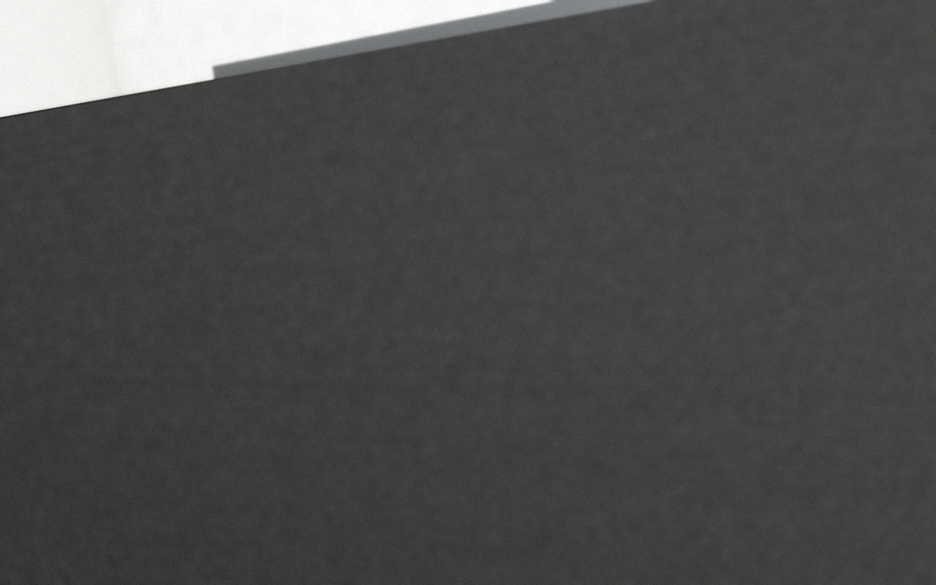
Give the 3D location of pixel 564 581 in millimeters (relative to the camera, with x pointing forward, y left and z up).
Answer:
(163, -13, -39)

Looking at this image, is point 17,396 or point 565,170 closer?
point 565,170

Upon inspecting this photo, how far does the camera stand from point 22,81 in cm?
311.6

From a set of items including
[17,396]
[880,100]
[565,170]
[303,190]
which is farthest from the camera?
[17,396]

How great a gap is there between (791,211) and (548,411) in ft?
0.14

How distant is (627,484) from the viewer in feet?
0.51

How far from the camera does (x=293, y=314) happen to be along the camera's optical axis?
7.07 inches

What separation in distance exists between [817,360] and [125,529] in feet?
0.42

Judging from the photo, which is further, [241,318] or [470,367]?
[241,318]

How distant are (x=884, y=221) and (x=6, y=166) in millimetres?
147

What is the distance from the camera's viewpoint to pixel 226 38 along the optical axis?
325.2 centimetres

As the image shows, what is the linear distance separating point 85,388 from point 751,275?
122 millimetres

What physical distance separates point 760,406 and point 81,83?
133.44 inches

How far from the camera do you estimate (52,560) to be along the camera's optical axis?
0.736 feet

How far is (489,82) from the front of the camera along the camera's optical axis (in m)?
0.15

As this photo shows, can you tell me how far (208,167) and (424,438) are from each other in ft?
0.17

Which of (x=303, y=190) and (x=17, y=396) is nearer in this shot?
(x=303, y=190)

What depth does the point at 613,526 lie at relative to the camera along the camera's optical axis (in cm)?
15.7

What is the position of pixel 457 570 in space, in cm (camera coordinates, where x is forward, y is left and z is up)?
(17.2, 0.2, -3.9)

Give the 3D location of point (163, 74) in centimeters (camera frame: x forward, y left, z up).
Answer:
(336.5, 84.1, 60.0)

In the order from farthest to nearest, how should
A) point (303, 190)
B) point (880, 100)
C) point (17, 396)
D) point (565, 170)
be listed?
point (17, 396) > point (303, 190) > point (565, 170) > point (880, 100)

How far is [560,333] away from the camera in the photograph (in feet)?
0.51

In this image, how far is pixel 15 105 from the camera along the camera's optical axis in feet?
10.14
